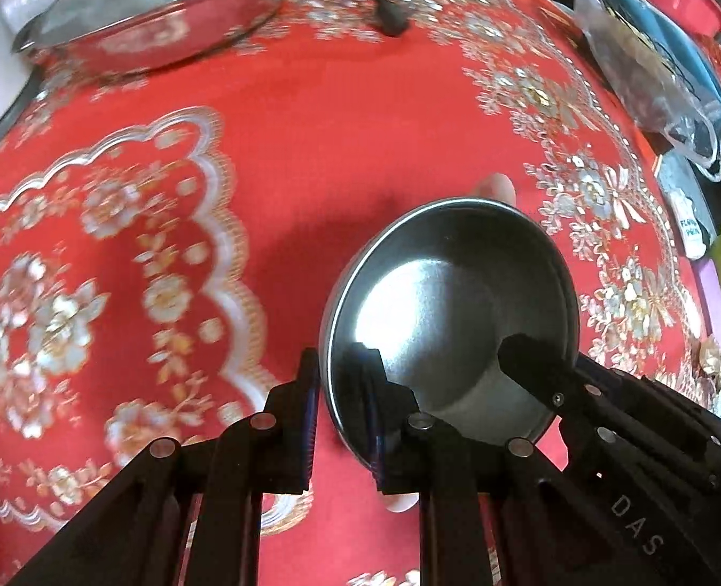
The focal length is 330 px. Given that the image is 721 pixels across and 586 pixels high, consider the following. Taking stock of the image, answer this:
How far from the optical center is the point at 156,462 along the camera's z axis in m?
0.060

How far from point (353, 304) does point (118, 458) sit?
161mm

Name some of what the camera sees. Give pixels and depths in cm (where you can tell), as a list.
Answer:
- steel bowl [449, 317]: 13.8 cm
- wide shiny steel pan [155, 12]
- red tablecloth [332, 134]: 19.4 cm
- clear plastic bag [651, 71]

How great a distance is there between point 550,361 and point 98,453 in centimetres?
23.6

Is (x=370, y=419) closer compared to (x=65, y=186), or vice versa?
(x=370, y=419)

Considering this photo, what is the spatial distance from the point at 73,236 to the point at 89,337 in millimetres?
70

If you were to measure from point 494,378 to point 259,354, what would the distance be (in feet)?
0.376

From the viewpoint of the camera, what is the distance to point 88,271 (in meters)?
0.151

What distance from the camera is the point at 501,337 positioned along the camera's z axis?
14.1 centimetres

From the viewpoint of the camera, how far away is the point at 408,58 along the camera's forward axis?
224 millimetres

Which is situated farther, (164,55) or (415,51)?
(415,51)

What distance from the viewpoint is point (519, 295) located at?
0.133 meters

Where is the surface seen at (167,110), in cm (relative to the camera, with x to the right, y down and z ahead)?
(-13.8, -13.2, 18.1)

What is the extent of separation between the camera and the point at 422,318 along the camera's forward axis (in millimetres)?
136

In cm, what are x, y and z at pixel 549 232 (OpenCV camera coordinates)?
(13.6, -4.2, 20.5)

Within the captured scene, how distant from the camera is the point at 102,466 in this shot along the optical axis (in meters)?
0.128

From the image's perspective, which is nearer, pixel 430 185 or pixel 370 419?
pixel 370 419

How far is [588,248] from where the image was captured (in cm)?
21.0
